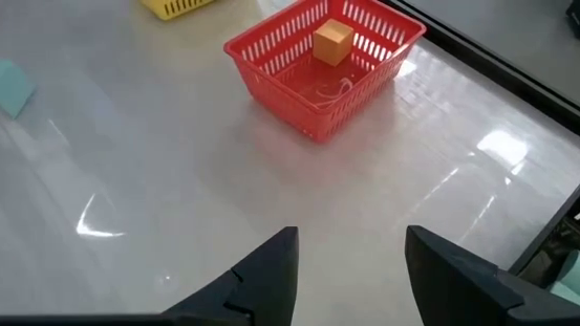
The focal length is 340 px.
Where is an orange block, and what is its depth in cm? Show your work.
Location: (334, 36)
Edges: (323, 61), (340, 23)
Apparent size = √((340 - 323)² + (61 - 23)²) = 42 px
True size ≈ 4.1 cm
Depth = focal length × true size / apparent size = 340 × 4.1 / 42 = 33.2 cm
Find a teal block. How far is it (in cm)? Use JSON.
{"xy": [14, 88], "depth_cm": 31.8}
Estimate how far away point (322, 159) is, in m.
0.297
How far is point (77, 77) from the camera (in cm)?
33.1
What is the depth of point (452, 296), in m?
0.078
